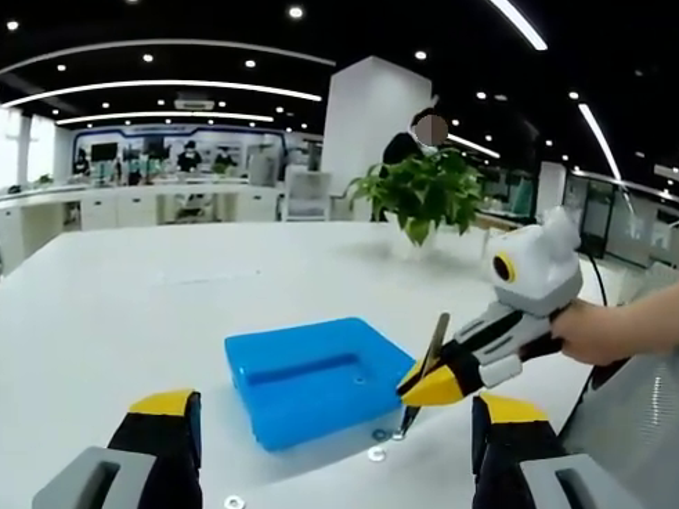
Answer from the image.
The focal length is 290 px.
Along the camera's viewing axis, the spot at pixel (557, 263) is 18 cm out.
Between the spot at pixel (376, 322) and the spot at pixel (105, 168), the one that lies farther from the camera is the spot at pixel (105, 168).
The Euclidean distance from the spot at pixel (376, 322) to the spot at pixel (557, 263) measures 32 cm.
